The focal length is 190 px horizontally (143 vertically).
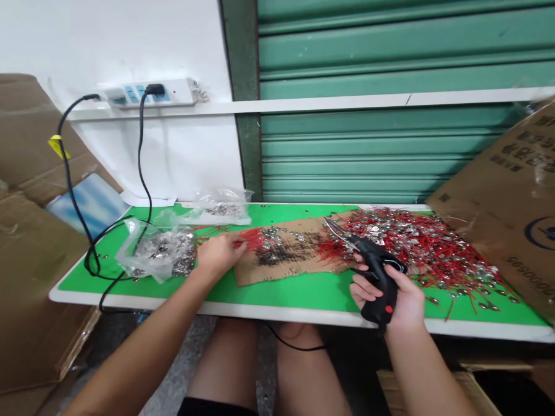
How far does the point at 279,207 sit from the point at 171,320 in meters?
0.448

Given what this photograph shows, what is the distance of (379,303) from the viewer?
32.0cm

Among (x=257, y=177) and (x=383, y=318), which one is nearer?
(x=383, y=318)

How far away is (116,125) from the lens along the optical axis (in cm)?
42.1

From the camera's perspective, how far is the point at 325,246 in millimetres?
470

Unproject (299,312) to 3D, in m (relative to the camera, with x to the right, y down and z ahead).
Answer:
(0.039, 0.252, 0.350)

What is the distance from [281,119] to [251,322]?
640mm

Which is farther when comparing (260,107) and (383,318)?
(260,107)

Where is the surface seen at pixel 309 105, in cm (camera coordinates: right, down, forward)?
(6.0, -26.7, 40.6)

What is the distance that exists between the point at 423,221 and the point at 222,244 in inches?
20.79

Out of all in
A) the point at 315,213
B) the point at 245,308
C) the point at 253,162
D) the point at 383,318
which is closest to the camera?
the point at 383,318

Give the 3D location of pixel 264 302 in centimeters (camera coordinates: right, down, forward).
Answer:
(-2.5, 24.0, 36.1)

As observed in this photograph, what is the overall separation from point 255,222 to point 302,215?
5.56 inches

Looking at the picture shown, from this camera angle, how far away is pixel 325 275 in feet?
1.364

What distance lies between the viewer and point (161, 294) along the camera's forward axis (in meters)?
0.376

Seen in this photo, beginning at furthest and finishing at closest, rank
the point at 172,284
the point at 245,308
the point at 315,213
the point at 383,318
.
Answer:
1. the point at 315,213
2. the point at 172,284
3. the point at 245,308
4. the point at 383,318

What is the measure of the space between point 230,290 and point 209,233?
0.204 meters

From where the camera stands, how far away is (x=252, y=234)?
0.494m

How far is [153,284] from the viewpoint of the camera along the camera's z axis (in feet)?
1.270

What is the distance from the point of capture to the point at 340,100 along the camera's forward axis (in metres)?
0.404

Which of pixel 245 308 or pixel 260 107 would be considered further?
pixel 260 107

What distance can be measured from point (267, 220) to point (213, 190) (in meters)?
0.204

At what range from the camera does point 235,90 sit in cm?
38.2
